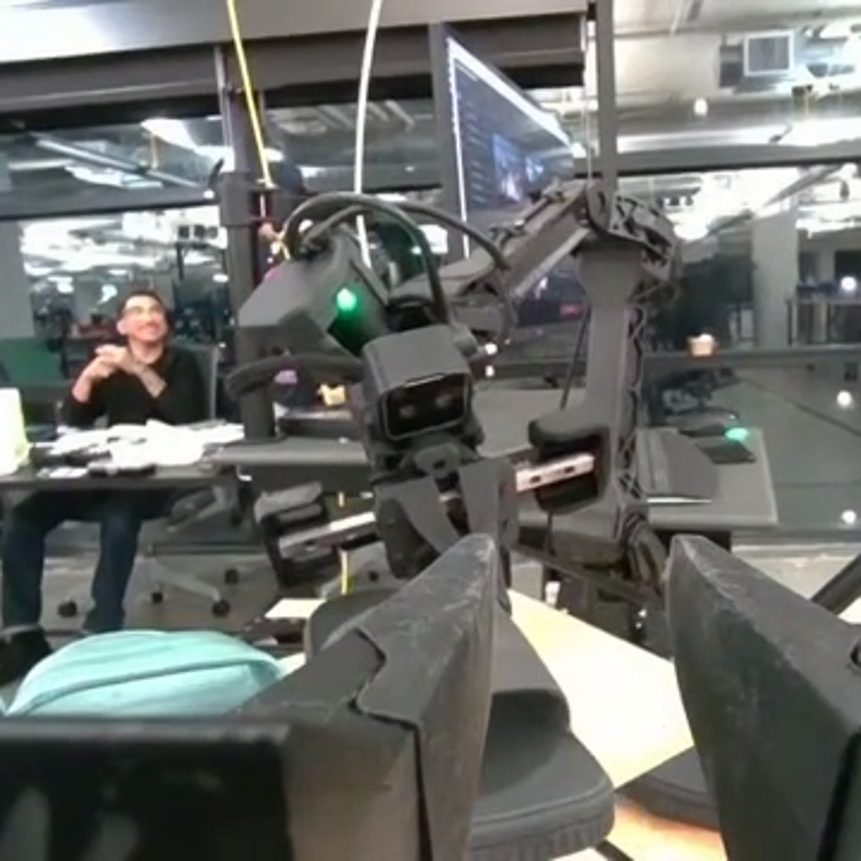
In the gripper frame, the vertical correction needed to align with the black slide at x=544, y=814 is 15 centimeters down.
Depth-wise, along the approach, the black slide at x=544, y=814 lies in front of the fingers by 10 centimeters.
